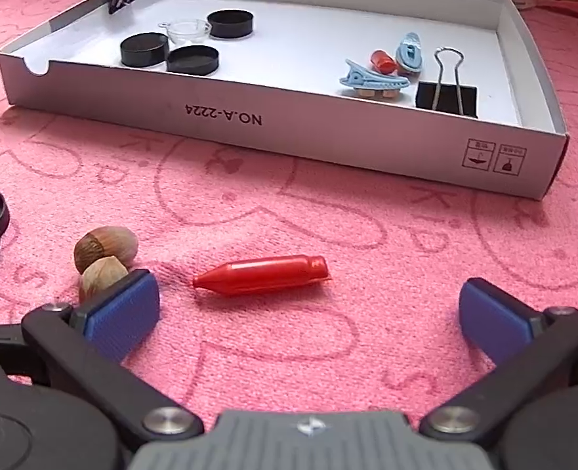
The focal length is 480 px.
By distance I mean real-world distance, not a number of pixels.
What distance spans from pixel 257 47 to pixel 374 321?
22.1cm

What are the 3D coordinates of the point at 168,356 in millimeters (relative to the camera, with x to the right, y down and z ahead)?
(-38, 39, 148)

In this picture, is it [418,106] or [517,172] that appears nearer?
[517,172]

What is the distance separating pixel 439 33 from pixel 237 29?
0.153 meters

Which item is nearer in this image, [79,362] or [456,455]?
[456,455]

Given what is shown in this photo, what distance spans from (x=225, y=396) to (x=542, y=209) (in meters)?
0.154

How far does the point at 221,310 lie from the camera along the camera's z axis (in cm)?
16.1

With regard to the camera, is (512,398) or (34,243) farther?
(34,243)

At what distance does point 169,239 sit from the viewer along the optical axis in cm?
18.4

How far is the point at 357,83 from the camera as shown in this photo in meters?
0.258

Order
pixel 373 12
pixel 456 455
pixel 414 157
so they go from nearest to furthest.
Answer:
pixel 456 455
pixel 414 157
pixel 373 12

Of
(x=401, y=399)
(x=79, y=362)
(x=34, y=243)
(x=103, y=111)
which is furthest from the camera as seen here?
(x=103, y=111)

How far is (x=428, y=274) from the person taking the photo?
172 millimetres

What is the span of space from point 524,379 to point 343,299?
0.329ft

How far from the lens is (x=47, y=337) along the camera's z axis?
80 millimetres

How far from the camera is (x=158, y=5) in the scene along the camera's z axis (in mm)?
374

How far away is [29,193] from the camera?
0.199 metres

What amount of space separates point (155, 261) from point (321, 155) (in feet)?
0.286

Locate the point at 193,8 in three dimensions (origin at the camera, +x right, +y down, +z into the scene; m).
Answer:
(-0.082, -0.185, 0.369)

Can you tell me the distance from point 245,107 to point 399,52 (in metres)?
0.135

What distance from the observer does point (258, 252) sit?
0.181 meters

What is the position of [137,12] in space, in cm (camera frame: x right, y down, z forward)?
(-12.5, -17.6, 35.3)

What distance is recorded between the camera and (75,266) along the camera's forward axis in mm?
171
